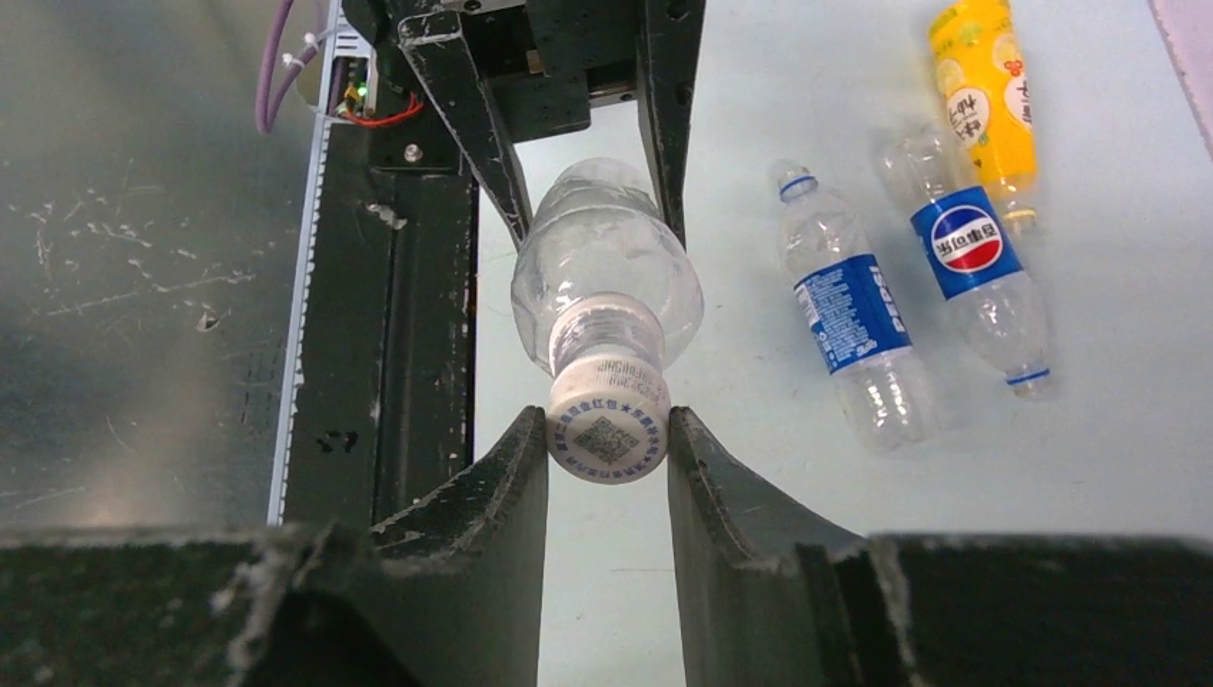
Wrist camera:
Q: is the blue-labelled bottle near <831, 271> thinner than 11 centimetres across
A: Yes.
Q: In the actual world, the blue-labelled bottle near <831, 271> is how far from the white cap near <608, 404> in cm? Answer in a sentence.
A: The distance is about 37.4 centimetres.
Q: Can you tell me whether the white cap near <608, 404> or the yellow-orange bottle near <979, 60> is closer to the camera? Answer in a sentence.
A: That would be the white cap.
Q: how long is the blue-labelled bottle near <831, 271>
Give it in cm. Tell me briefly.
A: 23.7 centimetres, roughly.
